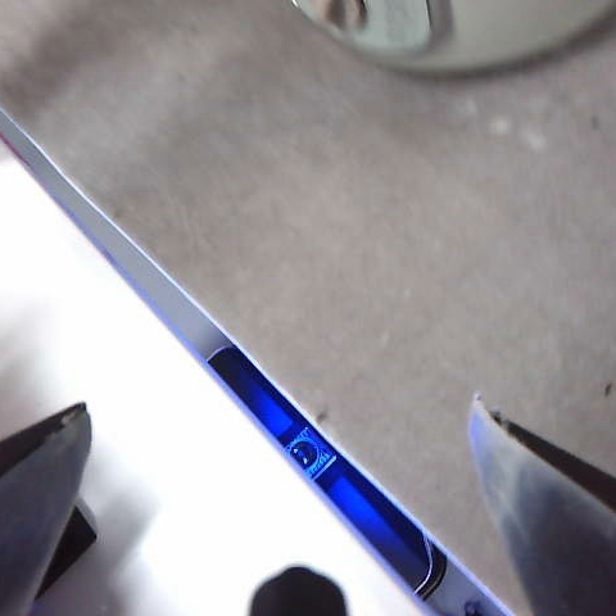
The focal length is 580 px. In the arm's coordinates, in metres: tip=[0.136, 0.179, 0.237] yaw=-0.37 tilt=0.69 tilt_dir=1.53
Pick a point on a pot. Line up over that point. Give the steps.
Pot: pixel (448, 26)
Going straight down, the gripper lands at: (385, 451)
Offset right in the image: about 0.050 m
Offset up in the image: about 0.224 m
Image right, in the arm's axes = (cos(yaw), sin(yaw)) = (cos(-0.37), sin(-0.37)) = (0.932, -0.362)
Image up, in the arm's axes = (-sin(yaw), cos(yaw)) = (0.362, 0.932)
Move = offset right * image right + offset up * image up = 0.050 * (0.932, -0.362) + 0.224 * (0.362, 0.932) = (0.128, 0.191) m
New position = tip + move = (0.136, 0.179) + (0.128, 0.191) = (0.264, 0.370) m
Length of the move = sqrt(0.128^2 + 0.191^2) = 0.230 m
Lined up to begin with (within 0.02 m)? 0.230 >= 0.02, so no
